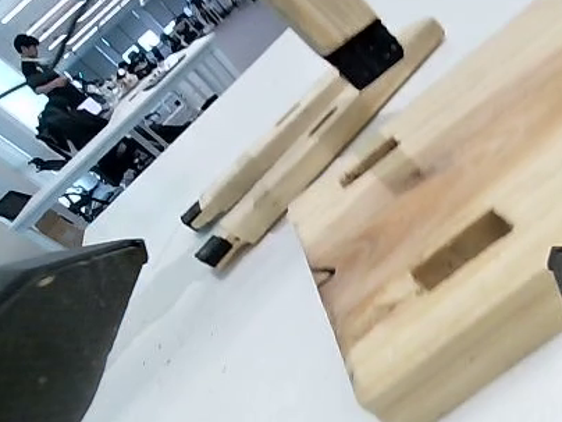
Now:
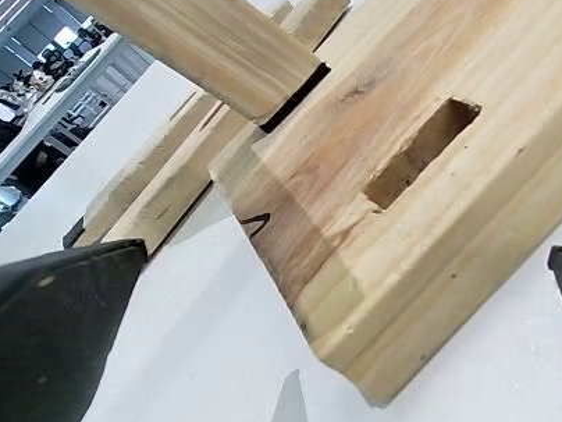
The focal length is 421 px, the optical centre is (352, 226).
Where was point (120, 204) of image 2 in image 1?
[235, 192]
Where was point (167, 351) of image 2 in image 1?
[288, 309]
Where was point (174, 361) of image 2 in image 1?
[295, 316]
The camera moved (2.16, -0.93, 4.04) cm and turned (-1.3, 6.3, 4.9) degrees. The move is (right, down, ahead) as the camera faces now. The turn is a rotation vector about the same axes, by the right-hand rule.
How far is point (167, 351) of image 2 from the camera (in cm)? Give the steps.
Match in image 1: (288, 309)
Lens distortion: small
Without the rotation = (288, 309) rotated by (1.3, -6.3, -4.9) degrees = (247, 308)
Shift in x = 247 - 167 = 80 px
Pixels from centre = 247 - 352 = -105 px
Depth = (focal length * move right - pixels from centre * move ahead) / shift = (421 * 2.16 - (-105) * 4.04) / 80 = (909.36 - (-424.2)) / 80 = 1333.56 / 80 = 16.7 cm
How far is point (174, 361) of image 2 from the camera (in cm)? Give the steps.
Match in image 1: (295, 316)
Lens distortion: small
Without the rotation = (295, 316) rotated by (1.3, -6.3, -4.9) degrees = (255, 314)
Shift in x = 255 - 174 = 81 px
Pixels from centre = 255 - 352 = -97 px
Depth = (focal length * move right - pixels from centre * move ahead) / shift = (421 * 2.16 - (-97) * 4.04) / 81 = (909.36 - (-391.88)) / 81 = 1301.24 / 81 = 16.1 cm
